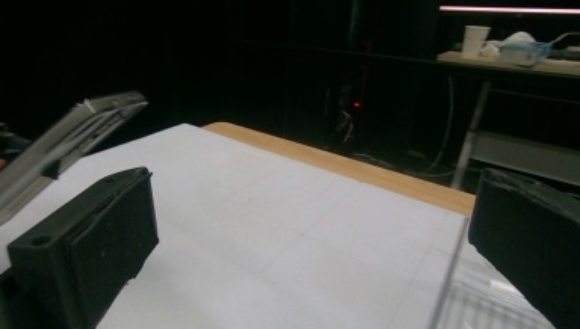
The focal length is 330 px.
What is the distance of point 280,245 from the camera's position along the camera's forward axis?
34.9 centimetres

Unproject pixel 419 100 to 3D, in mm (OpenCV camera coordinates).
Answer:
(639, -317, 1637)

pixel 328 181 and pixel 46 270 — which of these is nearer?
pixel 46 270

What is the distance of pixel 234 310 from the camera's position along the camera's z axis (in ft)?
0.897

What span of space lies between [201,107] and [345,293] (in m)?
1.420

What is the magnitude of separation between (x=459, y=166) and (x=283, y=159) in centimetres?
132.7

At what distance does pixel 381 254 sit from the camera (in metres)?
0.339

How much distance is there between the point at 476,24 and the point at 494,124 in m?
0.446

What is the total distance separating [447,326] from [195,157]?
41.9 cm

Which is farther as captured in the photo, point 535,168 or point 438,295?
point 535,168

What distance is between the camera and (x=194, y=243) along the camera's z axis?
347 mm

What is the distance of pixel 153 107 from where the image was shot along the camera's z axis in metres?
1.383

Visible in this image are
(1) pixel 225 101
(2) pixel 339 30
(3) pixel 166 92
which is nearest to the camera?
(3) pixel 166 92

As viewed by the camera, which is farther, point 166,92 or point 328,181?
point 166,92

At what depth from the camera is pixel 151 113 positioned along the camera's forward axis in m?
1.386

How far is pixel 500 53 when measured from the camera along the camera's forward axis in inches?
41.90

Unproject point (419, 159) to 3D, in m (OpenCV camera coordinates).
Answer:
(0.733, -0.029, 1.873)

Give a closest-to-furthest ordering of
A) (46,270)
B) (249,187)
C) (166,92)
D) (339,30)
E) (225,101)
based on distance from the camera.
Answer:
1. (46,270)
2. (249,187)
3. (166,92)
4. (225,101)
5. (339,30)

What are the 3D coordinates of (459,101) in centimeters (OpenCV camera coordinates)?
(82.8, -30.5, 161.2)

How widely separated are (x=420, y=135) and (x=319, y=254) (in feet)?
5.402

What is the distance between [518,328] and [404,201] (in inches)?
7.56

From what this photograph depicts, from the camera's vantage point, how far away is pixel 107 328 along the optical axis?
9.99 inches

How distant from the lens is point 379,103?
188.9 cm
